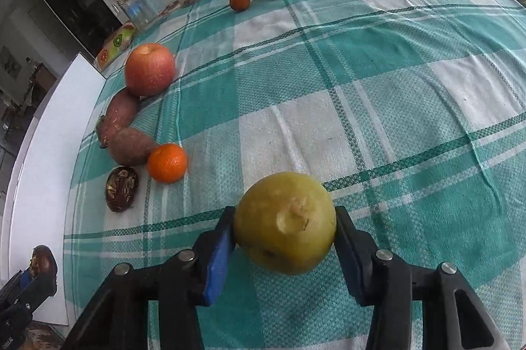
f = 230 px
The width across the yellow-green fruit works out to 4.7 cm.
